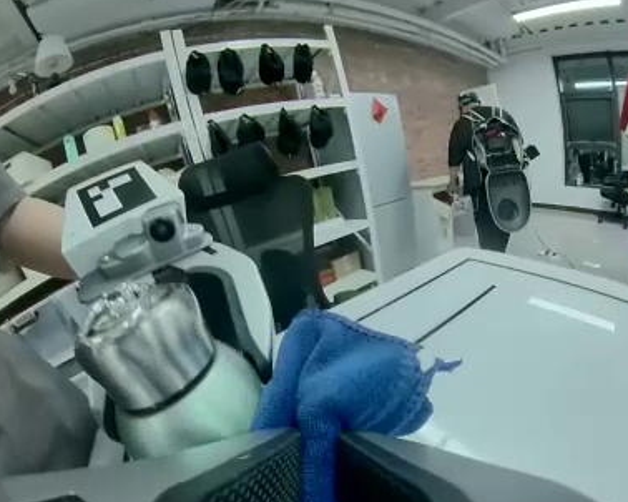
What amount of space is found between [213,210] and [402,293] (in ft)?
2.444

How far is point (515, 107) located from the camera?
3.338m

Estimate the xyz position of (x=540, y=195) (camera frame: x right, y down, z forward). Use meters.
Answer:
(3.695, -1.110, 3.355)

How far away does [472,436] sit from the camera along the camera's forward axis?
0.113m

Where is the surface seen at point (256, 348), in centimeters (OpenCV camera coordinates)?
(-3.0, 5.0, 12.2)

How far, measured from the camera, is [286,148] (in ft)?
4.819

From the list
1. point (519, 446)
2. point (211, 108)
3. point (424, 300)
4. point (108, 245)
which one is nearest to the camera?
point (519, 446)

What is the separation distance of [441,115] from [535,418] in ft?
12.593

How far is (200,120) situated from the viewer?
1.248m

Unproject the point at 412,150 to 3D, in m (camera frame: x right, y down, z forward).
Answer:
(1.134, -1.213, 2.841)

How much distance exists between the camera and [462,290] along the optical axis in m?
0.284

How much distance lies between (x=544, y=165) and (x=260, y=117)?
14.426ft

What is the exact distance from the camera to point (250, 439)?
0.074m

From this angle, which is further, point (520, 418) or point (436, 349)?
point (436, 349)

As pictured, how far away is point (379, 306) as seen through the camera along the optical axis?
297 mm

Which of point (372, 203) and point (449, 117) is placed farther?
point (449, 117)

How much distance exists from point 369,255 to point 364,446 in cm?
196.9

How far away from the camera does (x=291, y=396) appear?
95 mm

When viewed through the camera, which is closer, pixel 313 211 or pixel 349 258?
pixel 313 211

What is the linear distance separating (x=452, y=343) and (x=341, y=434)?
16.8 centimetres

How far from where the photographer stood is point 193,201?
0.845 m

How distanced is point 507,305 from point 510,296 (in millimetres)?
20

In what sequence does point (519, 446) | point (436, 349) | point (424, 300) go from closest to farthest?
point (519, 446)
point (436, 349)
point (424, 300)
